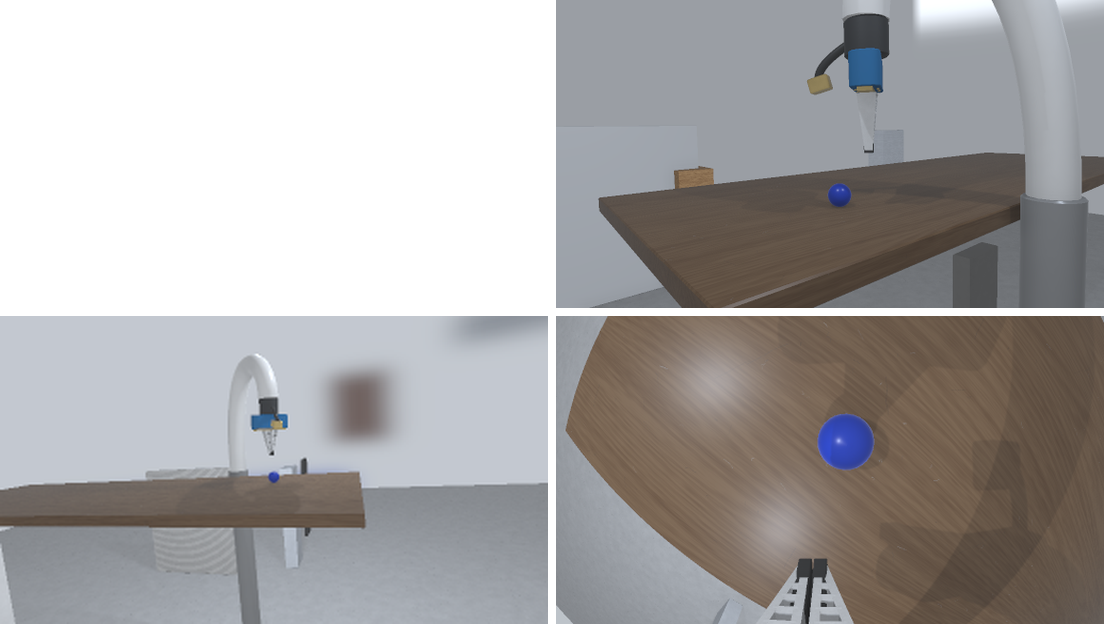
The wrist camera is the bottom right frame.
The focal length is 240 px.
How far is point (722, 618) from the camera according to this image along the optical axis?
113.3 centimetres

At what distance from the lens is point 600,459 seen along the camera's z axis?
7.39 inches

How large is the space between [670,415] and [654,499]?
0.288 ft

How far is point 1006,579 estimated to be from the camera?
23.5 centimetres

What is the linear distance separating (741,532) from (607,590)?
2466 millimetres

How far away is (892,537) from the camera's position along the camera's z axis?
0.697 ft

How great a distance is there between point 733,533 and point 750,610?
1.470 metres

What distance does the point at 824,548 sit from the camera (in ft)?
0.701

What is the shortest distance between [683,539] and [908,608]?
0.257 m

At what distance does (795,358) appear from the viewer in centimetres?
17.4

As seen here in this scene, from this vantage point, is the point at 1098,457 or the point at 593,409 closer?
the point at 593,409

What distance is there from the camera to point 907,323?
167mm

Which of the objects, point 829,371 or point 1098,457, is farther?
point 1098,457

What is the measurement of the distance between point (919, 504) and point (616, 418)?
31.2cm

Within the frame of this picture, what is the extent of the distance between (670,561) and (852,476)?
5.170ft

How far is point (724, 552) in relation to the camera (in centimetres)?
21.5

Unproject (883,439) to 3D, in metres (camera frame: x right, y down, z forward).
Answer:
(0.043, -0.025, 0.190)

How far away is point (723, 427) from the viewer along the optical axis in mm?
185

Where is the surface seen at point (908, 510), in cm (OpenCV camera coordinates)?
(6.9, 3.6, 20.6)

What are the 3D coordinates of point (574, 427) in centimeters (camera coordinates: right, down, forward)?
(-31.2, -5.5, 17.6)
